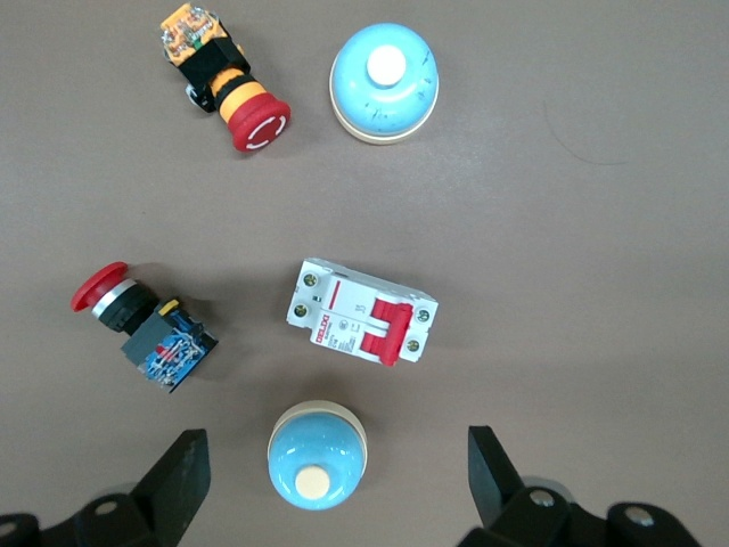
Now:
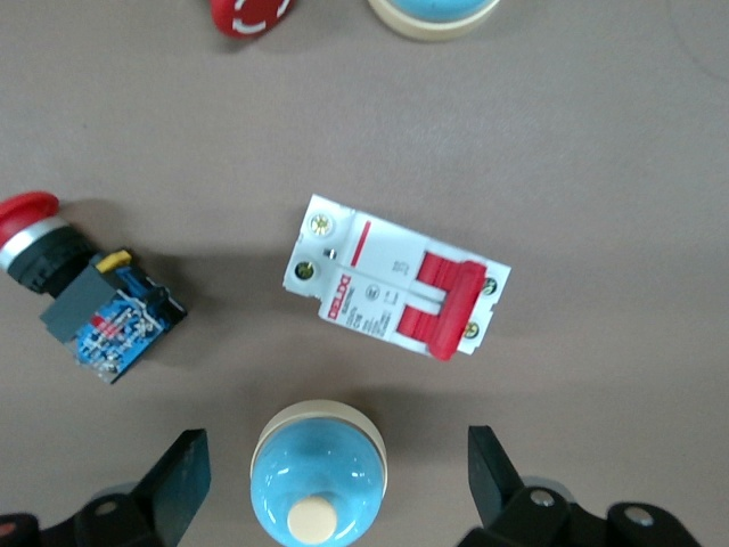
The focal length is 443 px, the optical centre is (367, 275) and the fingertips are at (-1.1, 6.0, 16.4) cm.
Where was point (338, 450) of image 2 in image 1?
[329, 434]
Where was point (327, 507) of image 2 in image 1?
[322, 473]
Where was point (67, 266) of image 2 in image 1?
[139, 312]
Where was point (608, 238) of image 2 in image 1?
[517, 274]
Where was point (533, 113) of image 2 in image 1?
[458, 189]
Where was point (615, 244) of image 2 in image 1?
[523, 278]
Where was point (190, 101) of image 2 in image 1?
[217, 193]
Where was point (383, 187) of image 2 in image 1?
[354, 246]
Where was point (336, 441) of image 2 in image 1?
[327, 428]
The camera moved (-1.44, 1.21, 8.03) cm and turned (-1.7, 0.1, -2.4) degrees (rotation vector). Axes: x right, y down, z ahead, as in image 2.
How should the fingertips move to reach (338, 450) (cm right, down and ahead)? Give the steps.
Match in image 1: (329, 434)
Lens distortion: small
With the camera's turn undone = (329, 434) rotated by (1.7, -0.1, 2.4) degrees = (322, 418)
Parallax in y = 418 - 450 = -32 px
Pixels from centre = 418 - 275 = 143 px
Depth = (focal length · move down - pixels from centre · move ahead) / parallax = (443 · 1.21 - 143 · 8.03) / (-32) = (536.03 - 1148.29) / (-32) = -612.26 / (-32) = 19.1 cm
Right of the camera = (x - centre x) · depth / focal length = (338 - 367) · 19.1 / 443 = -1.3 cm
Down from the camera = (y - centre y) · depth / focal length = (450 - 275) · 19.1 / 443 = 7.5 cm
Offset = (right, down, depth) - fingertips = (-1.3, 7.5, 19.1) - (-1.1, 6.0, 16.4) = (-0.2, 1.5, 2.7) cm
Is that point where the fingertips would close? no
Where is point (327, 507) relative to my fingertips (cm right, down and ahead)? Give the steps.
Match in image 1: (322, 473)
Lens distortion: small
With the camera's turn undone = (322, 473) rotated by (1.7, -0.1, 2.4) degrees = (314, 455)
Parallax in y = 455 - 507 = -52 px
Pixels from centre = 455 - 275 = 180 px
Depth = (focal length · move down - pixels from centre · move ahead) / parallax = (443 · 1.21 - 180 · 8.03) / (-52) = (536.03 - 1445.4) / (-52) = -909.37 / (-52) = 17.5 cm
Right of the camera = (x - centre x) · depth / focal length = (327 - 367) · 17.5 / 443 = -1.6 cm
Down from the camera = (y - centre y) · depth / focal length = (507 - 275) · 17.5 / 443 = 9.2 cm
Offset = (right, down, depth) - fingertips = (-1.6, 9.2, 17.5) - (-1.1, 6.0, 16.4) = (-0.5, 3.2, 1.1) cm
Is that point where the fingertips would close? no
